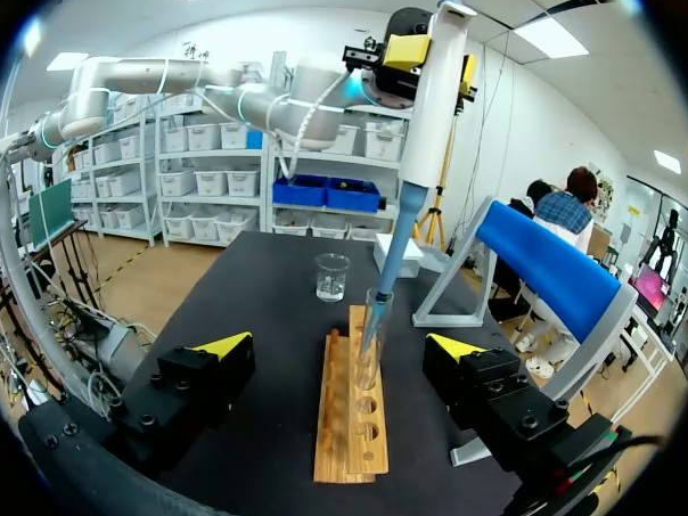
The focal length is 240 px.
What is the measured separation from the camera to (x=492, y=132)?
203.9cm

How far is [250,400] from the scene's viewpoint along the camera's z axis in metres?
0.268

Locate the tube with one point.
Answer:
(376, 341)

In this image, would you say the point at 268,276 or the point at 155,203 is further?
the point at 155,203

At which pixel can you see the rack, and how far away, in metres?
[354,419], 0.193 metres

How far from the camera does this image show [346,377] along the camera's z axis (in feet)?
1.019

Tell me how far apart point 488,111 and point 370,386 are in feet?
9.404

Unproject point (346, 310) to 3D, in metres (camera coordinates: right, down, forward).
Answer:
(0.006, 0.105, 0.474)

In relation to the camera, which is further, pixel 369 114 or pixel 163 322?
pixel 369 114

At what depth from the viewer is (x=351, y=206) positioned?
1.839 metres

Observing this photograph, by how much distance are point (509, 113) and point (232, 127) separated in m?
2.917

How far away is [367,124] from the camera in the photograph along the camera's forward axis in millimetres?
1592

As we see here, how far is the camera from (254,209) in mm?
2220

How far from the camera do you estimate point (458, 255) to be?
38.0cm

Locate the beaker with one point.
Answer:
[330, 277]

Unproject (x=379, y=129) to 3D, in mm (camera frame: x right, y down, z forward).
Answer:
(270, -955, 1596)

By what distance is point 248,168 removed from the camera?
2160mm

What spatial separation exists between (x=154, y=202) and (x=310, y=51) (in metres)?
2.299

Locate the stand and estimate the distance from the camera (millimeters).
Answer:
[541,272], 204 millimeters

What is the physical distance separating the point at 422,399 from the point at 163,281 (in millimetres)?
2030

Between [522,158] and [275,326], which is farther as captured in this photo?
[522,158]
